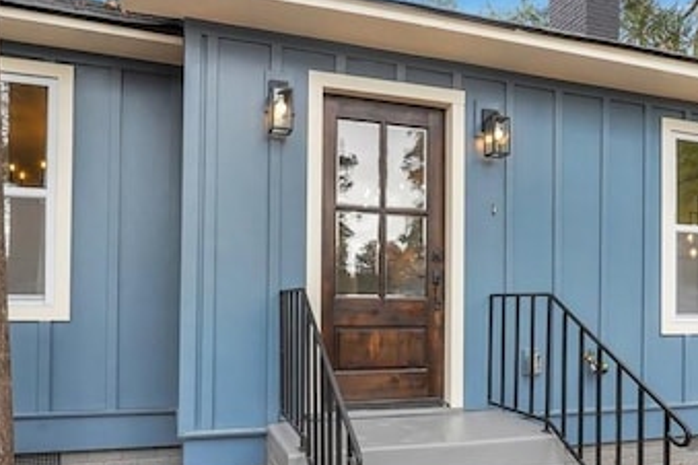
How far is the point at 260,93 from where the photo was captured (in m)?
3.76

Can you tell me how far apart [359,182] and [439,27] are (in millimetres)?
1002

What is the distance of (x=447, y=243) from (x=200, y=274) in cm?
154

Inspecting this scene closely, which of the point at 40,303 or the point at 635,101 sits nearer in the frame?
the point at 40,303

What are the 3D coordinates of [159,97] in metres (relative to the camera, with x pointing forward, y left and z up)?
(4.25, 1.20, 0.84)

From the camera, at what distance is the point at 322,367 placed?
2.57 meters

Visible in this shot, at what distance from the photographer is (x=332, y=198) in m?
3.92

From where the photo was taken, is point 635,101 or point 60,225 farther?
point 635,101

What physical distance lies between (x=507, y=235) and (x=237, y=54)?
2002 millimetres

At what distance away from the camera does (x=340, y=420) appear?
88.6 inches

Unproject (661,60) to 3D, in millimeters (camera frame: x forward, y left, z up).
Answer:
(4279, -2104, 1135)

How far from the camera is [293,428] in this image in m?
3.33

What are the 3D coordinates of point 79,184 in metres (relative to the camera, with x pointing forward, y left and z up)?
(4.02, 1.64, 0.28)

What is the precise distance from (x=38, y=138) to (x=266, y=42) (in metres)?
1.54

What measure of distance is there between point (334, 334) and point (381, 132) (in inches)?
51.2

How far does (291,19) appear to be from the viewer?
12.0 feet

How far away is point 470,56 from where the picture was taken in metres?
4.12

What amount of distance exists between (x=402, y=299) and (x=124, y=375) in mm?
1805

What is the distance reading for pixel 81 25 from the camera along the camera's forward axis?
3875 mm

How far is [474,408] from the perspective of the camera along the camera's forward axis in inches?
153
